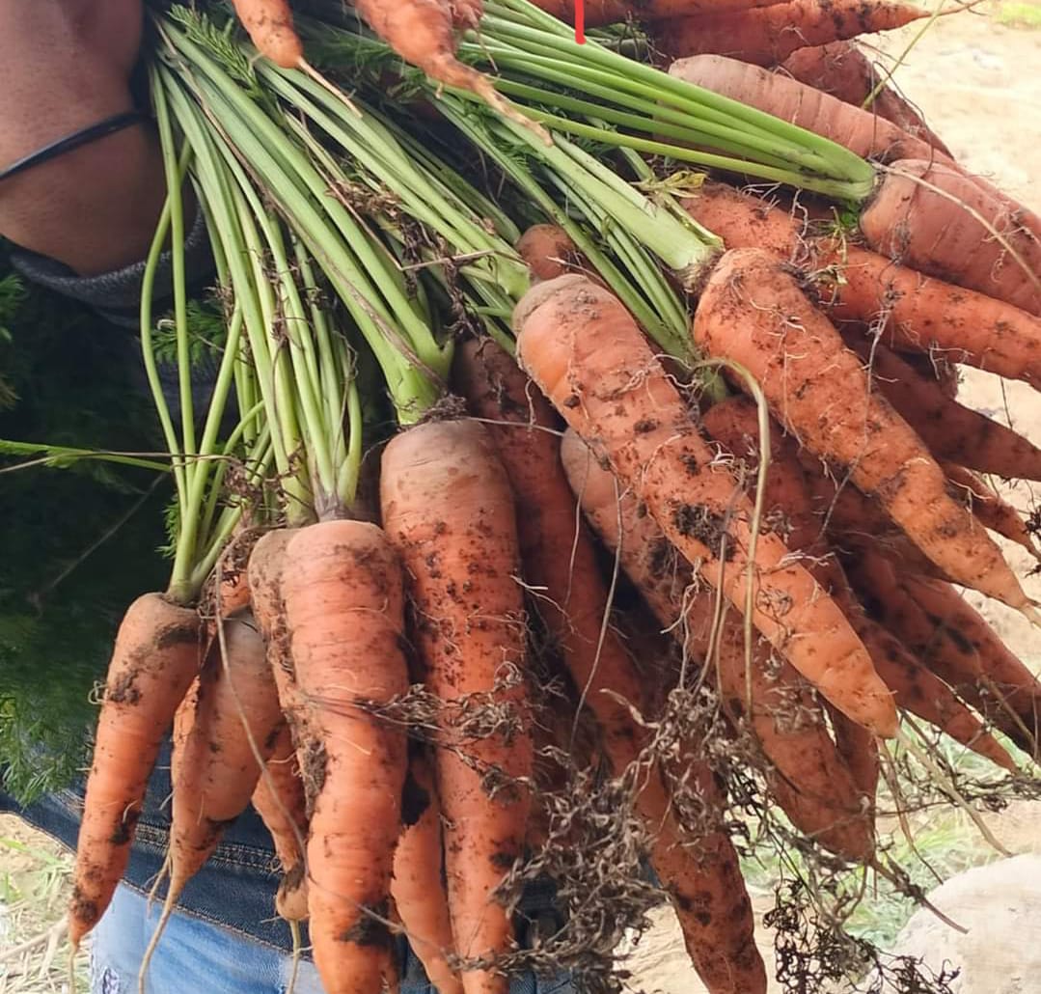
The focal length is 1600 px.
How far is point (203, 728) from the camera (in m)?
0.485
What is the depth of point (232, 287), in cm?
48.0
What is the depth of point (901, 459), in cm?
46.6
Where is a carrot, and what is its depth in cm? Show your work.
Position in the image: (587, 633)
Edges: (472, 342), (732, 986)
Apparent span = √((732 - 472)² + (986 - 342)²) = 695 px
Real span ≈ 21.0 cm
Distance = focal length × real span / apparent span = 1600 × 21.0 / 695 = 48.3 cm
